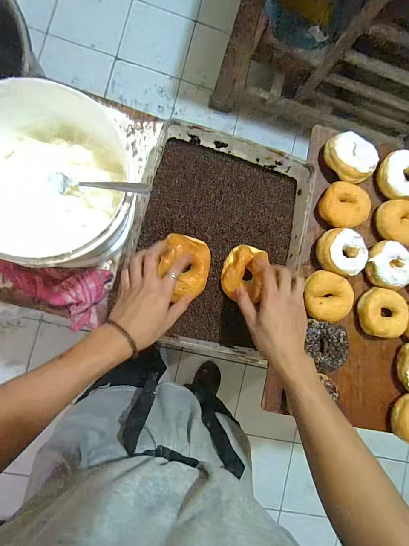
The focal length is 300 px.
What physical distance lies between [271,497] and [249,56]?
1.792m

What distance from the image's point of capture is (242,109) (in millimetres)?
1417

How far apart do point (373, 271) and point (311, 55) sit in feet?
3.346

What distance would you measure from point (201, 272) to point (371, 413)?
17.72 inches

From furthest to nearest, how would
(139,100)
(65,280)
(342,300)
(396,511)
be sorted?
1. (139,100)
2. (342,300)
3. (65,280)
4. (396,511)

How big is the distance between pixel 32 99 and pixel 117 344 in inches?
13.33

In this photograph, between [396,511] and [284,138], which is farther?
[284,138]

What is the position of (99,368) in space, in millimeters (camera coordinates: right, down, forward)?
(-126, 114, 360)

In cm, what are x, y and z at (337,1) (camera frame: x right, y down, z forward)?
(43.9, -89.8, 99.5)

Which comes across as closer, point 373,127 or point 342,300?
point 342,300

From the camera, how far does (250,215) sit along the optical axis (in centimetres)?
54.8

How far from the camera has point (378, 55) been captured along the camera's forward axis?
47.37 inches

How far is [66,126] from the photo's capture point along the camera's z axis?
44.9 cm

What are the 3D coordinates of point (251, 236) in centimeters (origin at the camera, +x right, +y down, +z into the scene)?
(8.5, -6.5, 54.6)

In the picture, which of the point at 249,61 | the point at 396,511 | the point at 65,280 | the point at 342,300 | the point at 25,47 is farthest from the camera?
the point at 249,61

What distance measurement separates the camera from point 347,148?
58.4cm

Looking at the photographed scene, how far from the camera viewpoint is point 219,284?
52.5cm

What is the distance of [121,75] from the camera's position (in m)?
1.434

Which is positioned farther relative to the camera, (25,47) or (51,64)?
(51,64)

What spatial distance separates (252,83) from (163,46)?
539 mm

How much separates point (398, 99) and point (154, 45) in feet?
3.878

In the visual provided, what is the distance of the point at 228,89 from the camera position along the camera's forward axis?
4.457 feet

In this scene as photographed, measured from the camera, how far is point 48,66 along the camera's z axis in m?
1.318
